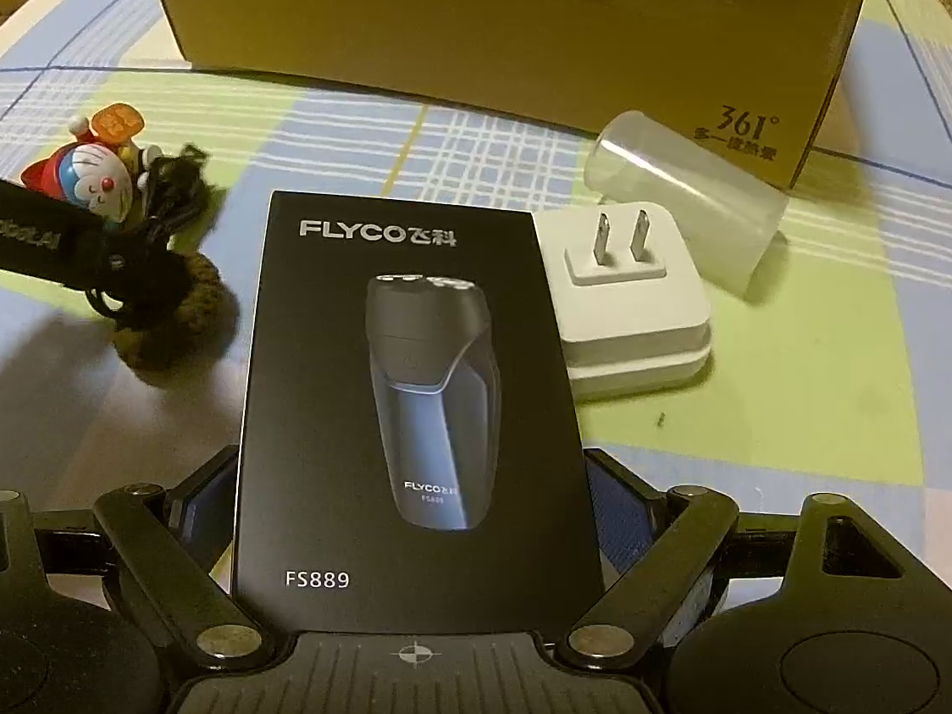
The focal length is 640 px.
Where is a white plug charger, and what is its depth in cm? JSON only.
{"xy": [629, 299], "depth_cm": 18.3}
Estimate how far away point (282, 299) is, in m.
0.137
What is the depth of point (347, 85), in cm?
30.9
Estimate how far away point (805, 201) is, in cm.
23.7
